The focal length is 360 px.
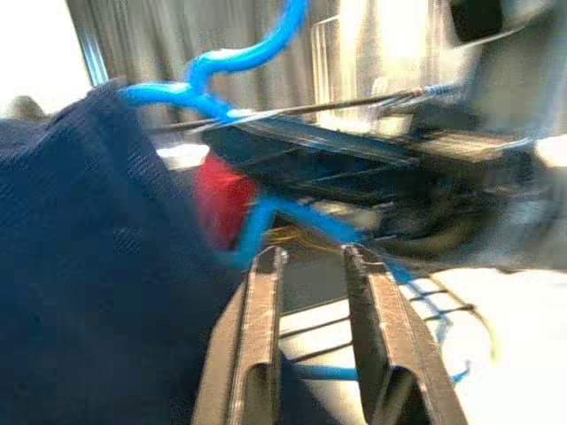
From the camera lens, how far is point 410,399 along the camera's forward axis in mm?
65

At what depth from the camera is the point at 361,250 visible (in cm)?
9.8

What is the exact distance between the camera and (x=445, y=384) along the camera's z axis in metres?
0.06

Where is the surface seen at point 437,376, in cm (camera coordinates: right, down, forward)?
(2.8, 3.0, 6.5)

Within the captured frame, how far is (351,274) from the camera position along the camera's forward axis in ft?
0.31

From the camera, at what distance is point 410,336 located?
0.235 ft

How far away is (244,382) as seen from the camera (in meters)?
0.06

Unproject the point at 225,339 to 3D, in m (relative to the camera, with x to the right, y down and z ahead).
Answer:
(-0.012, 0.026, 0.073)

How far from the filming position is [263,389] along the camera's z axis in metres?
0.07

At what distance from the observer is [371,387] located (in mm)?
74

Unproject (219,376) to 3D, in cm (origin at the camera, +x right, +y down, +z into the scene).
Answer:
(-1.2, 3.1, 6.6)

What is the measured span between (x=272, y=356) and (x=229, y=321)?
0.53 inches

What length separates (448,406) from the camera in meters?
0.06

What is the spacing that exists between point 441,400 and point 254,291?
4.2cm
